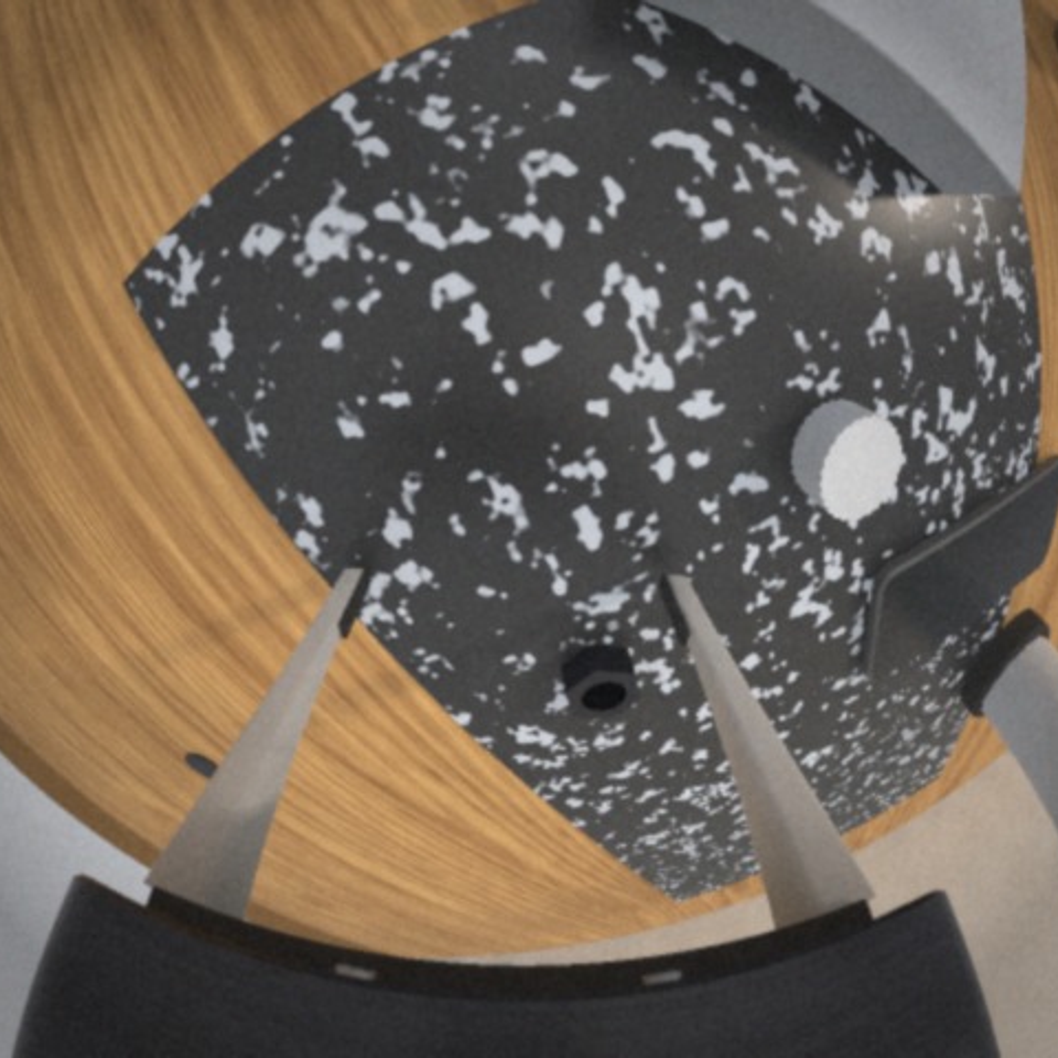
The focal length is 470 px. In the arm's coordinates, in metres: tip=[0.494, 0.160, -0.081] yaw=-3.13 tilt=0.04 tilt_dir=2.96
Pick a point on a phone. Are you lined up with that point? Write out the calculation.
Phone: at (962, 569)
Where the gripper would land: (514, 570)
Error right in the image ≈ 0.206 m
Error up in the image ≈ -0.001 m
Image right, in the arm's axes = (cos(yaw), sin(yaw)) = (cos(-3.13), sin(-3.13)) = (-1.000, -0.012)
Image up, in the arm's axes = (-sin(yaw), cos(yaw)) = (0.012, -1.000)
Move = error right * image right + error up * image up = 0.206 * (-1.000, -0.012) + (-0.001) * (0.012, -1.000) = (-0.206, -0.001) m
New position = tip + move = (0.494, 0.160) + (-0.206, -0.001) = (0.288, 0.159) m
Length of the move = sqrt((-0.206)^2 + (-0.001)^2) = 0.206 m
Lined up (within 0.02 m)? 0.206 >= 0.02, so no
